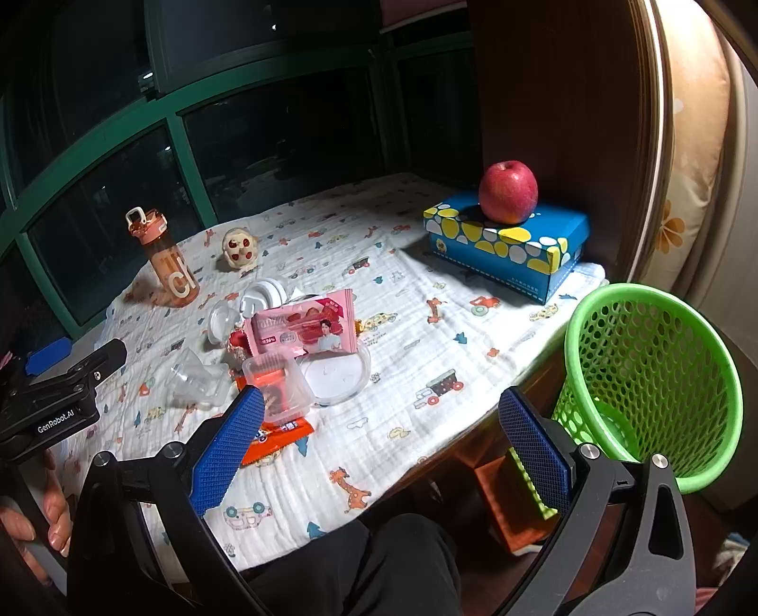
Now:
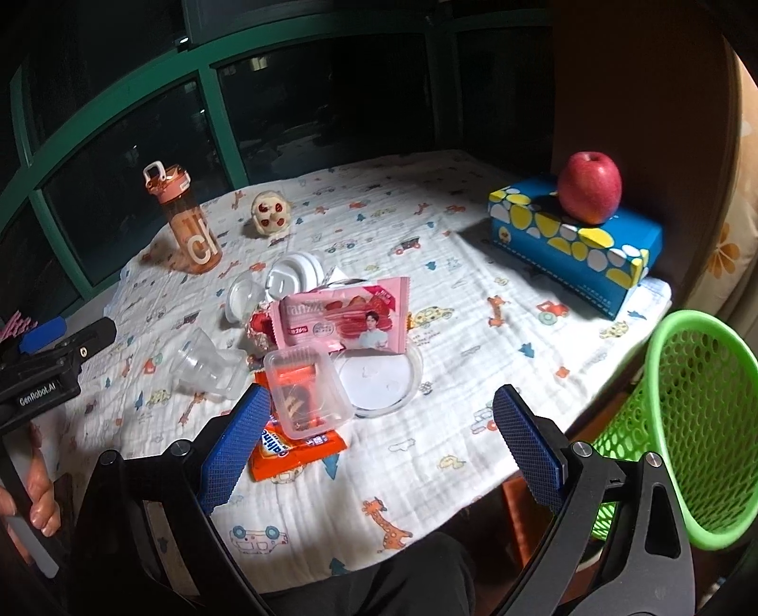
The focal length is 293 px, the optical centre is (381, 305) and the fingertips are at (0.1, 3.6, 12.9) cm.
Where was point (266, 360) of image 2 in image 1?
[244, 366]
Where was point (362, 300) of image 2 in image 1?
[316, 311]
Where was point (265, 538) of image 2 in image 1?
[253, 513]
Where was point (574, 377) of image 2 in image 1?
[504, 355]
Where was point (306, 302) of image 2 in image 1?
[271, 316]
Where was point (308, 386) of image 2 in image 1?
[279, 386]
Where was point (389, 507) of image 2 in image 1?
[350, 473]
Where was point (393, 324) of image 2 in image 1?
[343, 328]
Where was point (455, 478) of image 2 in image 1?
[402, 444]
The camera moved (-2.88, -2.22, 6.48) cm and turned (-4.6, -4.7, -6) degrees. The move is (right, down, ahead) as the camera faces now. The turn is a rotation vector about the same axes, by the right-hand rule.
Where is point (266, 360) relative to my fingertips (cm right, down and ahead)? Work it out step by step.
Same point in image 1: (244, 366)
Lens distortion: small
Corrected for the turn = (244, 366) rotated by (4.6, 4.7, 6) degrees = (269, 327)
Disparity in y = 327 - 360 = -33 px
Pixels from centre = 327 - 305 = 22 px
Depth = (focal length * move down - pixels from centre * move ahead) / disparity = (293 * (-2.22) - 22 * 6.48) / (-33) = (-650.46 - 142.56) / (-33) = -793.02 / (-33) = 24.0 cm
Right of the camera ≈ -10.1 cm
Down from the camera ≈ 4.8 cm
From the fingertips = (right, down, depth) - fingertips = (-10.1, 4.8, 24.0) - (0.1, 3.6, 12.9) = (-10.2, 1.2, 11.1) cm
Would closing now pinch that exact spot? no
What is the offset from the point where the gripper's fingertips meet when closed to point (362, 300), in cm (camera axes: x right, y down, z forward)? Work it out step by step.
Same point in image 1: (316, 311)
Lens distortion: too large to triangulate
Depth by eye ≈ 26.7 cm
Right of the camera = (x - centre x) * depth / focal length = (362 - 381) * 26.7 / 293 = -1.7 cm
Down from the camera = (y - centre y) * depth / focal length = (300 - 305) * 26.7 / 293 = -0.5 cm
From the fingertips = (right, down, depth) - fingertips = (-1.7, -0.5, 26.7) - (0.1, 3.6, 12.9) = (-1.8, -4.1, 13.8) cm
Would closing now pinch that exact spot? no
